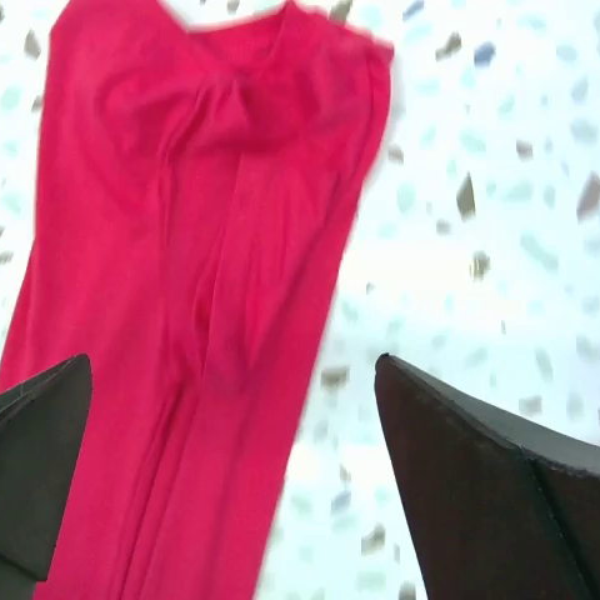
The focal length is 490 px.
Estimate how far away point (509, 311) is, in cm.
30.2
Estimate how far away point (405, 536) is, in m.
0.316
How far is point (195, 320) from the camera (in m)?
0.320
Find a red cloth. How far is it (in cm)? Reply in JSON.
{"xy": [208, 155], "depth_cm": 30.9}
